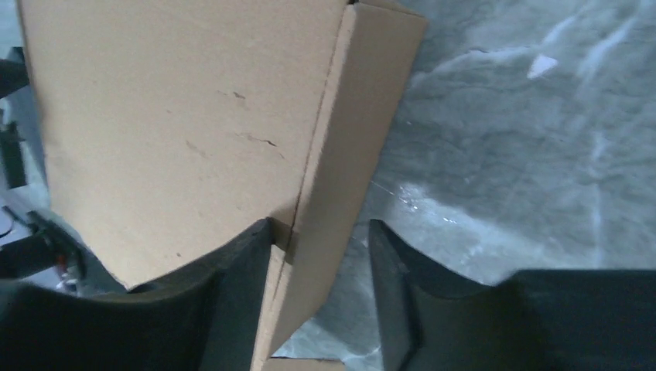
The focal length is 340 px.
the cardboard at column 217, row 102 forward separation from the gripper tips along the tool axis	3.6 centimeters
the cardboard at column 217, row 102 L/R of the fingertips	Left
